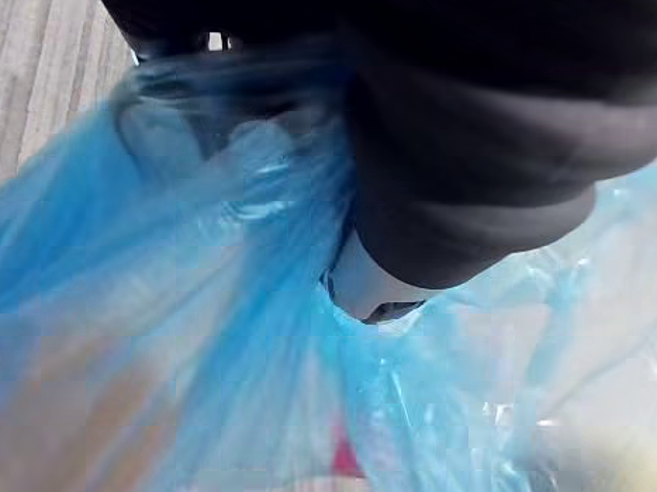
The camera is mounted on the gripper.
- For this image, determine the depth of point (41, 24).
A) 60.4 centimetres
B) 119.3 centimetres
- A)
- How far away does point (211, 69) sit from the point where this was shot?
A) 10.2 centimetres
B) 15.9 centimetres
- A)
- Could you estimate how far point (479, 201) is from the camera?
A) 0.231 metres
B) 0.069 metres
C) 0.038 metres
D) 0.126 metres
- B)
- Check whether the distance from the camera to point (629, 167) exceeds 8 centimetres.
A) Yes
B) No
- B)
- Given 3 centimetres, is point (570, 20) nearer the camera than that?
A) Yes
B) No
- B)
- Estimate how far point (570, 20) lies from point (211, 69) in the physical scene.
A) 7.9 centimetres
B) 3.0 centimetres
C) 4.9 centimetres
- A)
